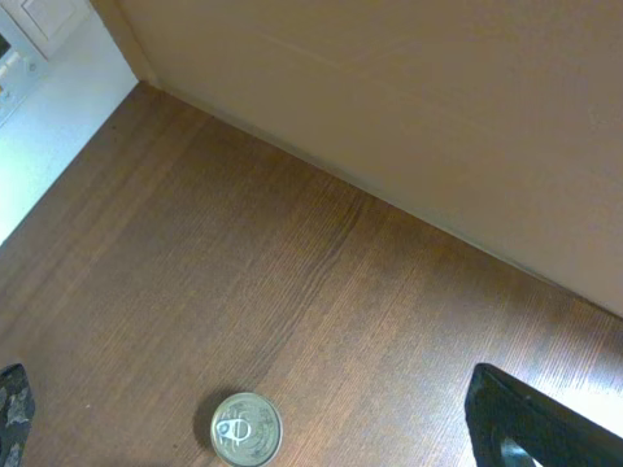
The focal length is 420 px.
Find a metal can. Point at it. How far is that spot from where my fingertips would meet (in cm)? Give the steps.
Where the fingertips would meet: at (251, 386), depth ≈ 9.5 cm
Metal can: at (245, 430), depth ≈ 44.4 cm
Forward = object depth − fingertip depth = 44.4 − 9.5 = 34.9 cm
Right of the fingertips ≈ -0.6 cm
Down from the fingertips ≈ 17.5 cm
Straight-line distance = √(forward² + right² + down²) = √(34.9² + (-0.6)² + 17.5²) = 39.0 cm
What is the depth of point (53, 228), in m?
0.61
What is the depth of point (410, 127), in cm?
40.6
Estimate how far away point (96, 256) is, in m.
0.58
